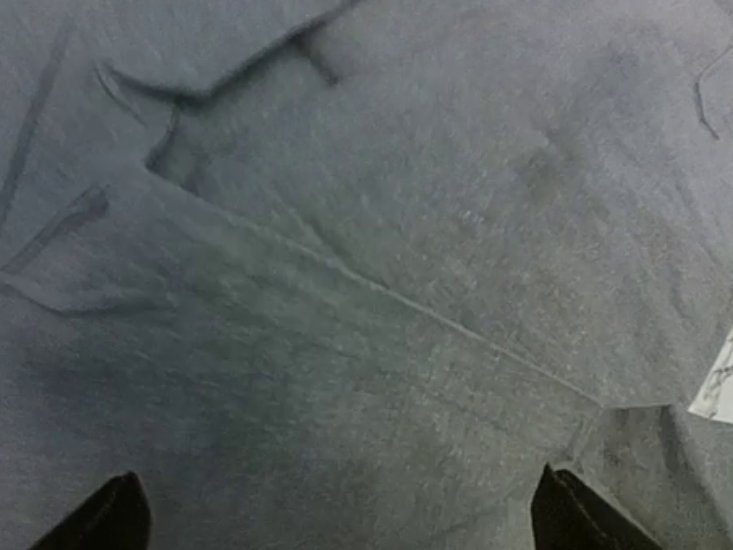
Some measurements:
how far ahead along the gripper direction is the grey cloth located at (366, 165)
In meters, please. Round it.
0.07
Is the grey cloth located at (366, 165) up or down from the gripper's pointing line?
up
